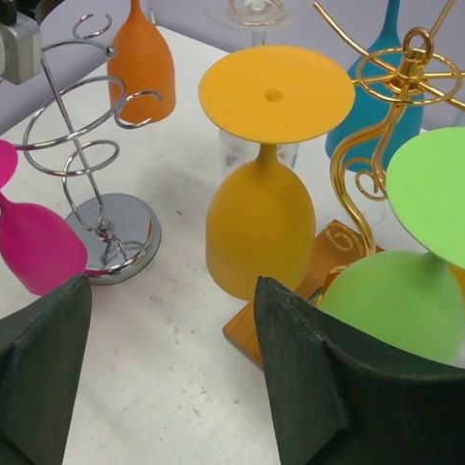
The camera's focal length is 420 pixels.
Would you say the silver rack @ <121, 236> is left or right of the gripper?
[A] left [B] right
[A] left
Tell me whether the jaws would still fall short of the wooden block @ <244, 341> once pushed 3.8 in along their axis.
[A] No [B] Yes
[B] Yes
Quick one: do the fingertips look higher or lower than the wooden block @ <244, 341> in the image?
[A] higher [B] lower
[A] higher
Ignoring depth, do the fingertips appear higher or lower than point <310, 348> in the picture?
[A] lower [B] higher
[B] higher
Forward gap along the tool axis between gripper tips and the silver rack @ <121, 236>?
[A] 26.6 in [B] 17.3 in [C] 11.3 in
[C] 11.3 in
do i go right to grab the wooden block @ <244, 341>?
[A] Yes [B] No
[A] Yes
